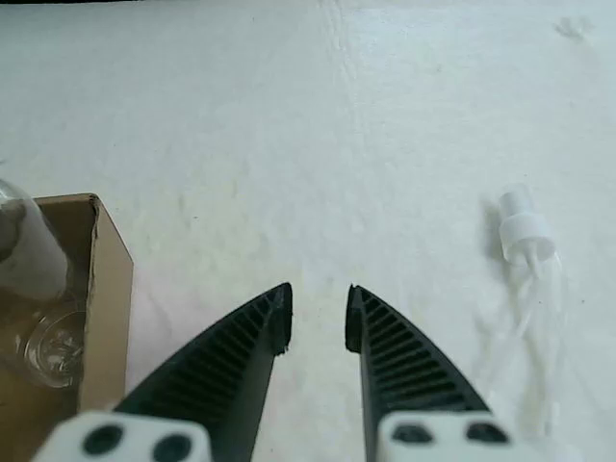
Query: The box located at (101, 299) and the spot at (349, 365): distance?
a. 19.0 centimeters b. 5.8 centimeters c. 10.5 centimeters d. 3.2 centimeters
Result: c.
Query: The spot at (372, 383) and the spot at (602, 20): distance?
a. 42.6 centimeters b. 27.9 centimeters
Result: a.
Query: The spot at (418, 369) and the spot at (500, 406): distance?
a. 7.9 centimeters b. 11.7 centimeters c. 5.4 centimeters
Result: b.
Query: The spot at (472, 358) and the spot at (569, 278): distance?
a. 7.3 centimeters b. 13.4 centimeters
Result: a.
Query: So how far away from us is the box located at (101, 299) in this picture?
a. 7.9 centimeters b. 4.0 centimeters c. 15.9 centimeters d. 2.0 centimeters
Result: c.
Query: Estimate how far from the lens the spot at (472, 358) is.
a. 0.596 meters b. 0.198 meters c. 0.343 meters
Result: b.
